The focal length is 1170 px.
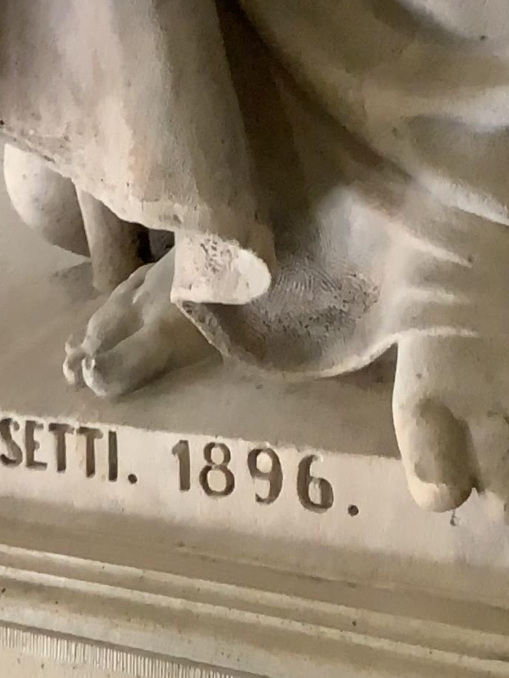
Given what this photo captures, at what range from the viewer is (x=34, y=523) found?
4.23 ft

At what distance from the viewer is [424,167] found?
3.60ft

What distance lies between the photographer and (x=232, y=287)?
3.68 feet

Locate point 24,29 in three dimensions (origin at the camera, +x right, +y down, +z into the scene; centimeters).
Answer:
(-22, -29, 111)

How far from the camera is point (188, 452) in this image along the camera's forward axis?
3.94 ft

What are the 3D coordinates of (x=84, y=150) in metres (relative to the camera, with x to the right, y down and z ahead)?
(-0.16, -0.18, 1.10)

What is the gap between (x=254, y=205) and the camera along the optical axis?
1084 mm

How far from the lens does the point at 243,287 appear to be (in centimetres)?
112

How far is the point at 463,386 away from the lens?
3.42 feet

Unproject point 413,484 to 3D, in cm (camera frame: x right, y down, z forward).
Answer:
(14, 13, 102)

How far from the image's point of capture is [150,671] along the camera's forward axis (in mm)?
1152

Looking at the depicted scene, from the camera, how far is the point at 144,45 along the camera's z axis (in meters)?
1.00
